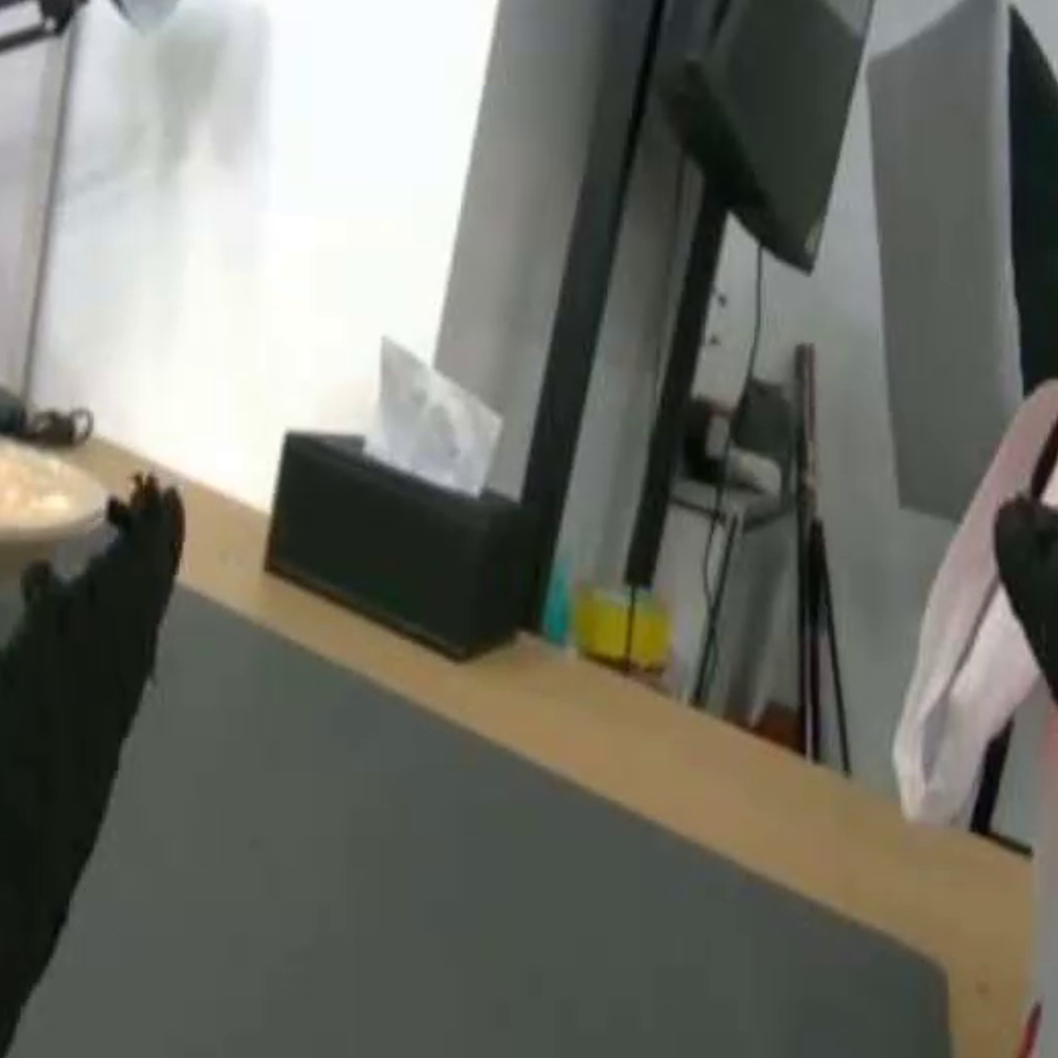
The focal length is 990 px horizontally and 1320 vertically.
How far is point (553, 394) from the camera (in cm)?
108.8
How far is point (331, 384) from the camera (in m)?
1.04
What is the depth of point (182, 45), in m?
1.09
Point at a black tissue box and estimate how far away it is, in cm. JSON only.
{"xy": [425, 559], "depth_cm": 80.6}
